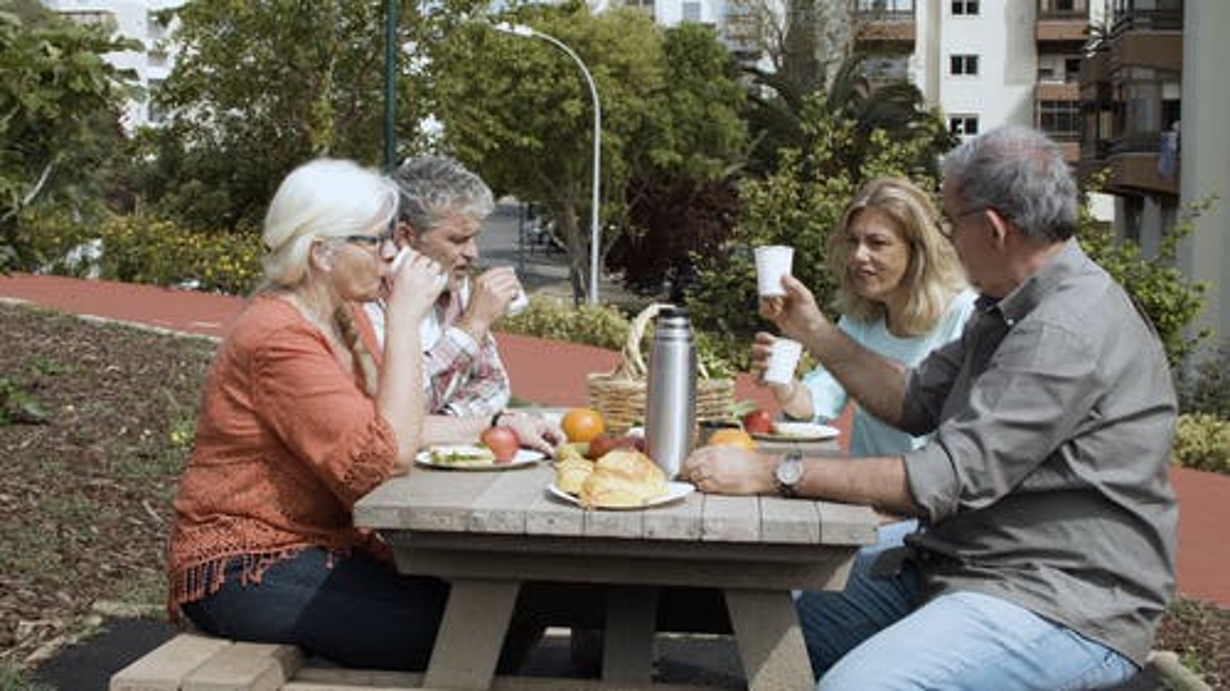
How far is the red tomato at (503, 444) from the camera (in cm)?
438.3
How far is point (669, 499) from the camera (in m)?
3.70
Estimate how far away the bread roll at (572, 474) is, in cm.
374.6
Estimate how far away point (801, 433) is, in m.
5.00
